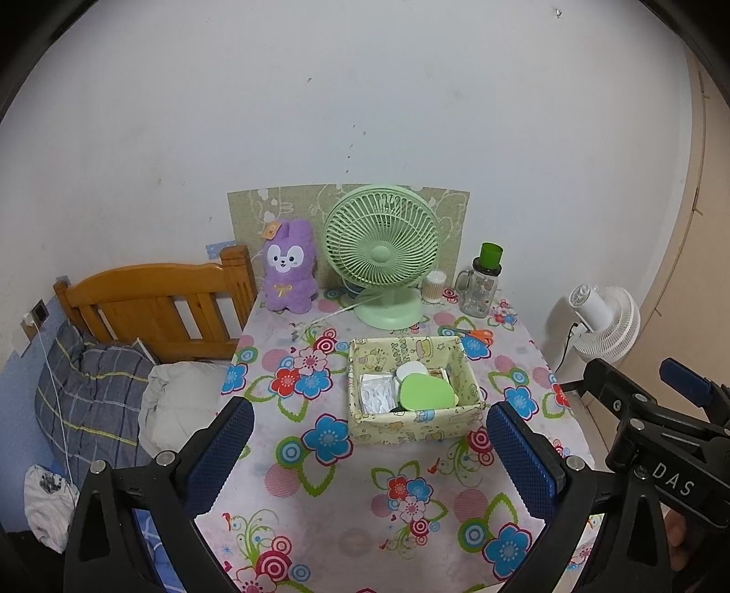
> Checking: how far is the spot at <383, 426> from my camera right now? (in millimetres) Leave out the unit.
370
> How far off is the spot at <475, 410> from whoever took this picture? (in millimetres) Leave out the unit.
375
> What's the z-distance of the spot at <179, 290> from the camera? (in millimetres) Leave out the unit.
686
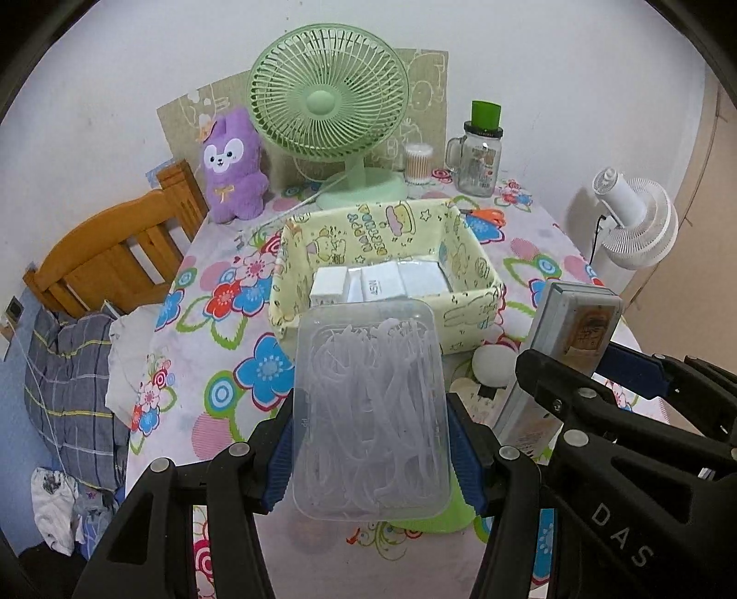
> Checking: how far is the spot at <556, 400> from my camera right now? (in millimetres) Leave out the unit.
81
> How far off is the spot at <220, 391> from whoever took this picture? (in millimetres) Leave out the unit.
286
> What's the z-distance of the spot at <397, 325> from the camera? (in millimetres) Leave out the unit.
116
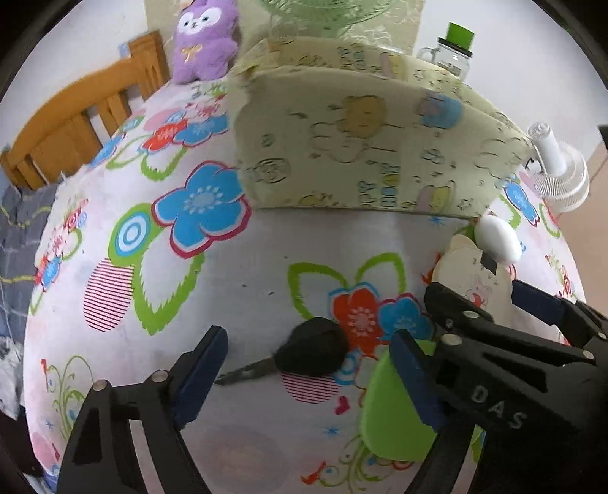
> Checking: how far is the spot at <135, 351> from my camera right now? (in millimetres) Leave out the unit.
110
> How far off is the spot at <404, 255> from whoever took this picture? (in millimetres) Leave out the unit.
151
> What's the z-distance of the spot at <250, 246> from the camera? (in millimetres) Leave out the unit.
147
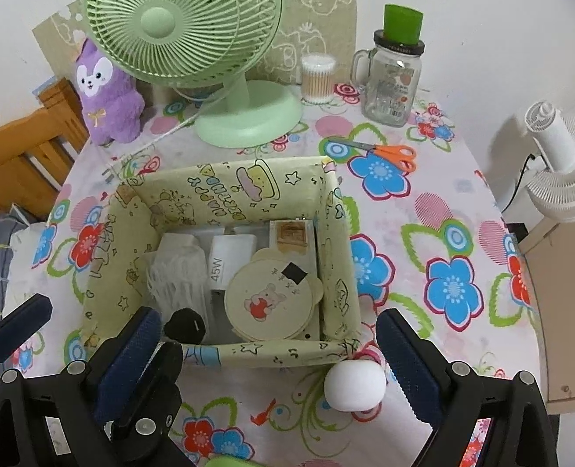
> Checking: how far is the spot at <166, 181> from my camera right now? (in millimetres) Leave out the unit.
222
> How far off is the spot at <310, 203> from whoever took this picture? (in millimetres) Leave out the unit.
256
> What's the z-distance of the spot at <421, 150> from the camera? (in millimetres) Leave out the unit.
352
